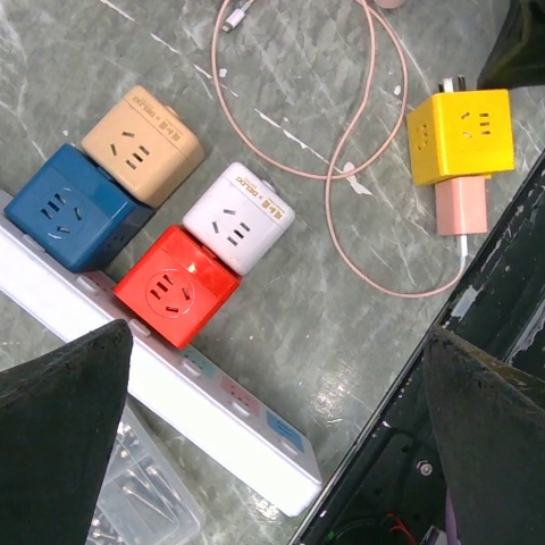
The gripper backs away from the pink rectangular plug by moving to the left.
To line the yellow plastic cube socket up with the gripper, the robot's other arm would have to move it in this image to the left.
